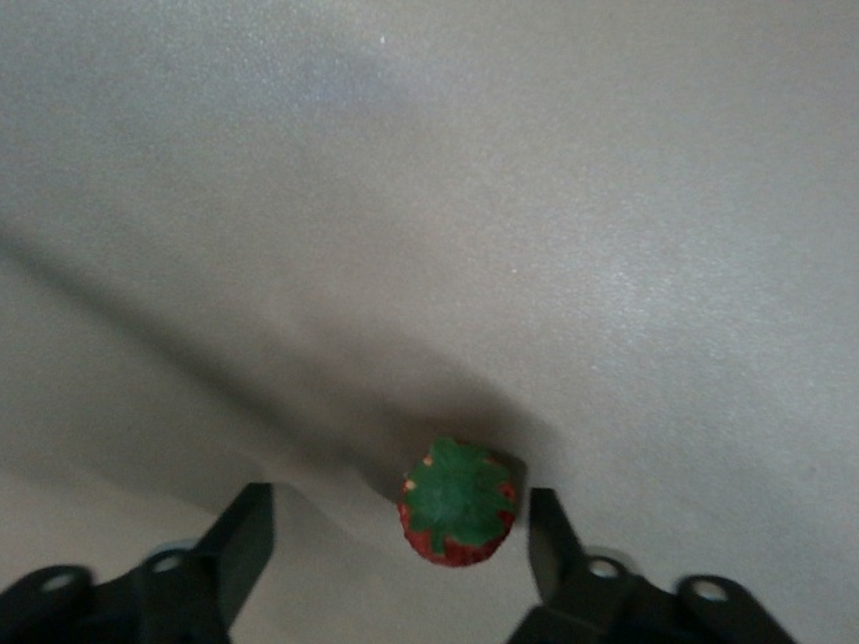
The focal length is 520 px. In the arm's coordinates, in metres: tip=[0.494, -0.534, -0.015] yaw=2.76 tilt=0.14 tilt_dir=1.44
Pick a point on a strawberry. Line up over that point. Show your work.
Strawberry: pixel (458, 502)
Going straight down, the gripper lands at: (401, 524)
Error right in the image ≈ 0.016 m
Error up in the image ≈ 0.022 m
Image right, in the arm's axes = (cos(yaw), sin(yaw)) = (cos(2.76), sin(2.76)) = (-0.928, 0.372)
Image up, in the arm's axes = (-sin(yaw), cos(yaw)) = (-0.372, -0.928)
Move = error right · image right + error up · image up = 0.016 · (-0.928, 0.372) + 0.022 · (-0.372, -0.928) = (-0.023, -0.014) m
New position = tip + move = (0.494, -0.534) + (-0.023, -0.014) = (0.471, -0.548) m
Distance to move = √((-0.023)² + (-0.014)²) = 0.027 m
Lined up to begin with (within 0.02 m)? 0.027 ≥ 0.02, so no
